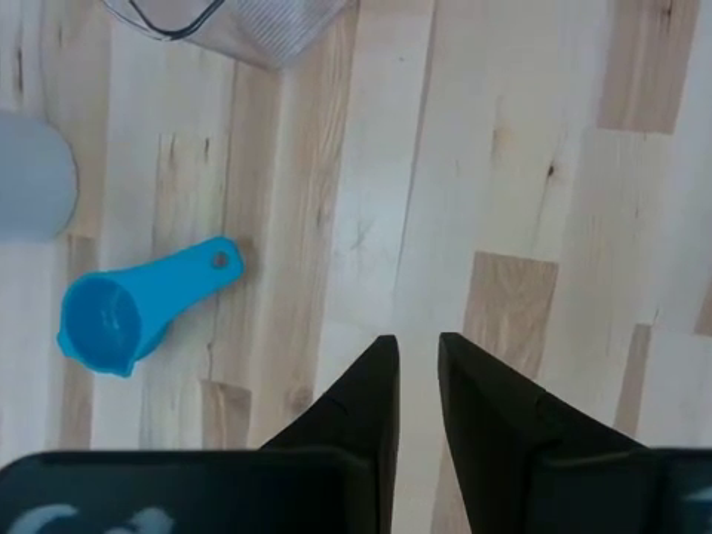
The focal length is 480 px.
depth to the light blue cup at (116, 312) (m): 0.339
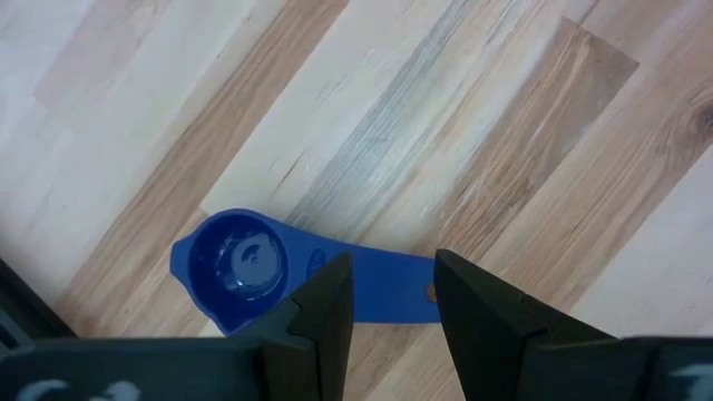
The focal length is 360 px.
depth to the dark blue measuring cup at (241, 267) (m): 0.181
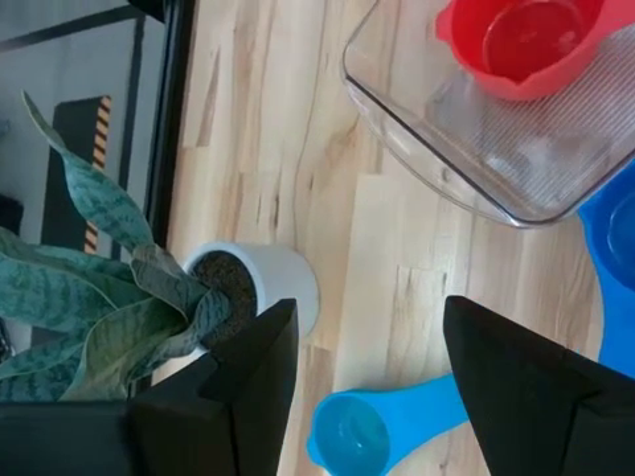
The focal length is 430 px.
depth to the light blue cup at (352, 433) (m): 0.327
